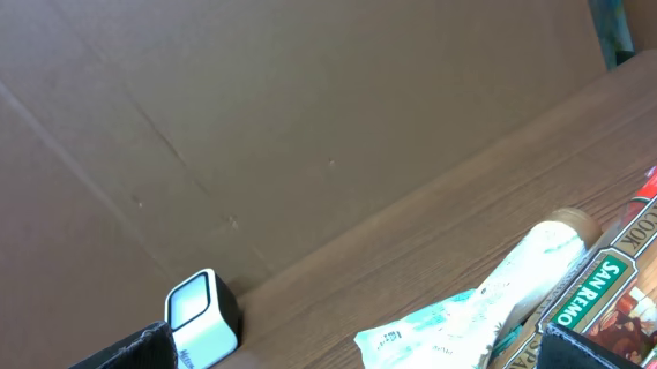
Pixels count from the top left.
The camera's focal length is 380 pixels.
* **the teal-and-white pouch located at (485, 317) ahead of fingertips along the tool axis:** 0.130 metres
* **lateral correction for the spaghetti pack located at (635, 293):** right
* **L/R of the teal-and-white pouch located at (485, 317) w.r.t. gripper:** right
